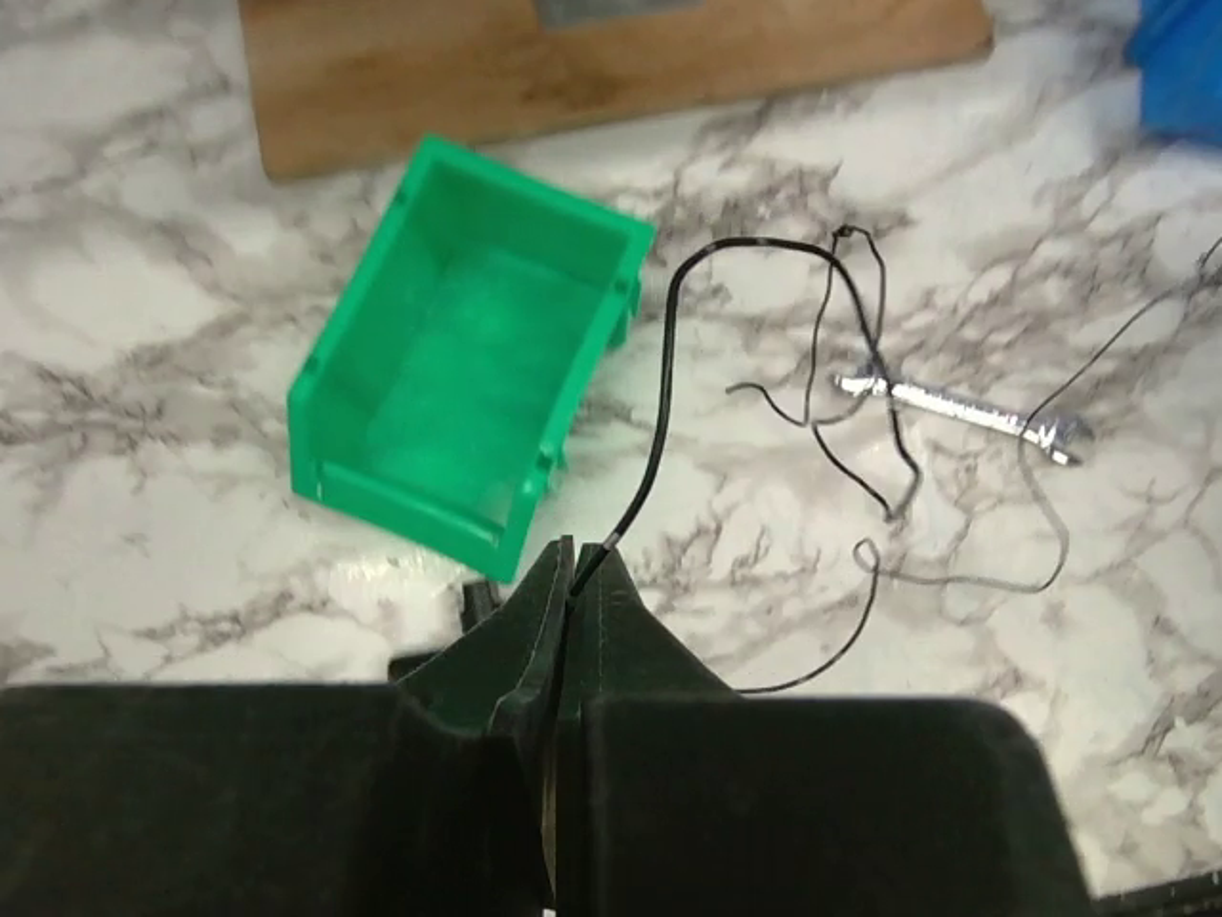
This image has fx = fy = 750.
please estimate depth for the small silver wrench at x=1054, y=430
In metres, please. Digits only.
0.416
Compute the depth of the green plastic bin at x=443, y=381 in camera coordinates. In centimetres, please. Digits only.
40.9
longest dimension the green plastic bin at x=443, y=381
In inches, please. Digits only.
7.1
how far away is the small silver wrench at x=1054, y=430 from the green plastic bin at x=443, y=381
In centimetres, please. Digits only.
34.1
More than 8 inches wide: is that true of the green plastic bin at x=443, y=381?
no
